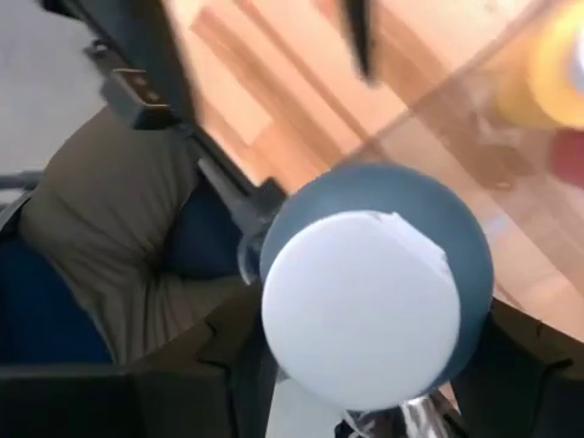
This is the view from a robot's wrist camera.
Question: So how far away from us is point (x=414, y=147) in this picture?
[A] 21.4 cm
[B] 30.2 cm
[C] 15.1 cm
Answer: [B]

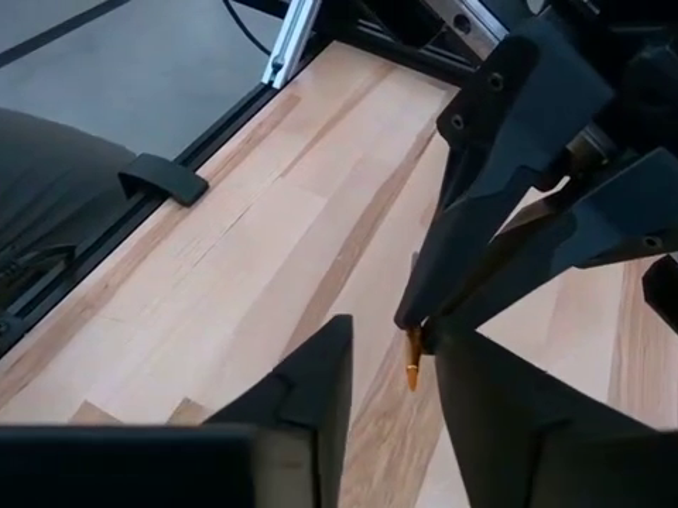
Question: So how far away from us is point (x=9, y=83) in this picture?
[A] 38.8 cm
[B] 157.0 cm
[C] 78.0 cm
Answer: [B]

